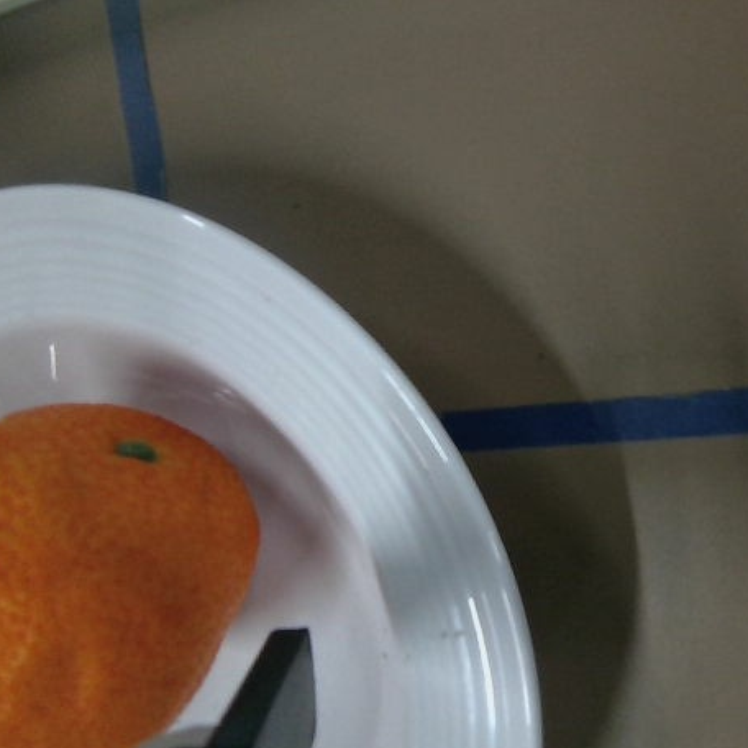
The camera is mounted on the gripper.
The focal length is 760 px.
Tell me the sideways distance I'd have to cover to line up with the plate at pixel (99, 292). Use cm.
9.9 centimeters to the left

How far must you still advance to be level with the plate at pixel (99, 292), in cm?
about 2.0 centimeters

